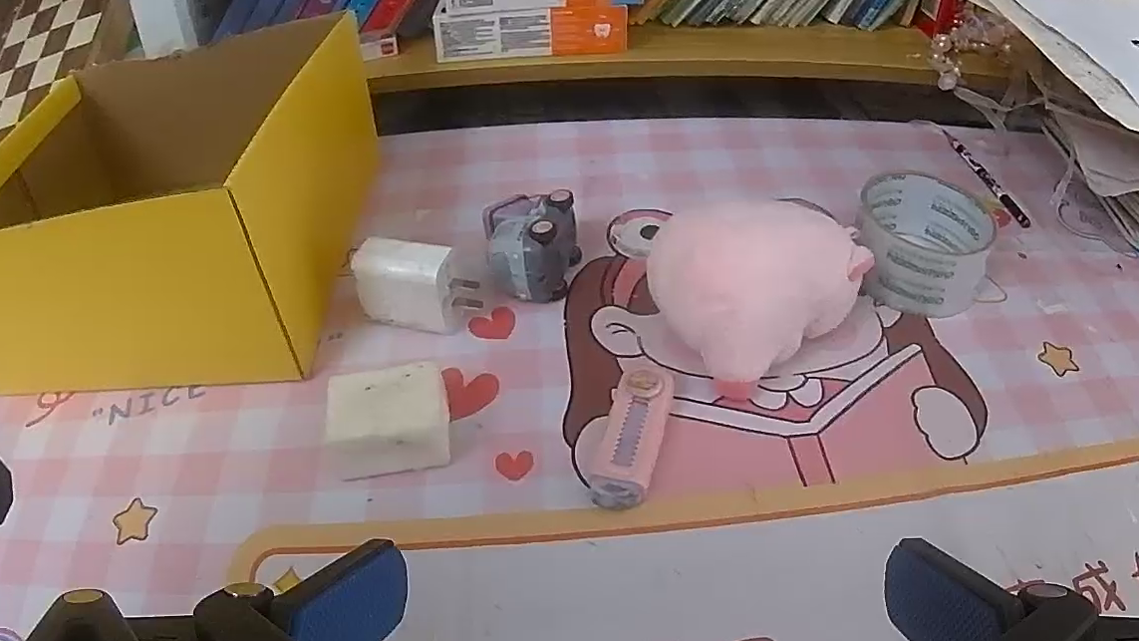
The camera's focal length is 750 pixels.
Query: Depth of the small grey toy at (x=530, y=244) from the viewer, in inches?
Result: Approximately 14.5 in
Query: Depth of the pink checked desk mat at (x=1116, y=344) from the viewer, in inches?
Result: Approximately 15.2 in
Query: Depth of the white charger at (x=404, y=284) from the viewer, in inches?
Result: Approximately 14.0 in
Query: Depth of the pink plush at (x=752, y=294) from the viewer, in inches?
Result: Approximately 12.4 in
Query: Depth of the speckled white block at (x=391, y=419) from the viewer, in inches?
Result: Approximately 12.0 in
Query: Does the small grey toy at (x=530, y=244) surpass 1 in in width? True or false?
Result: True
